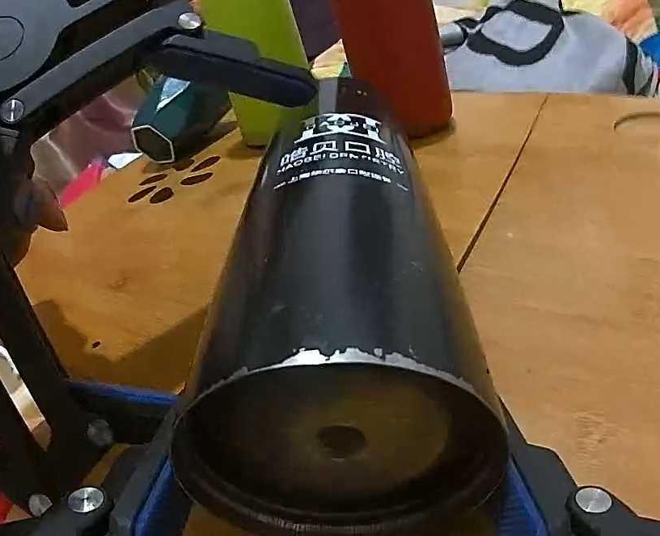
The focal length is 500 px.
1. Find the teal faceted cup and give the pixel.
(167, 120)
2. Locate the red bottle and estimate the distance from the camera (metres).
(390, 33), 0.277 metres
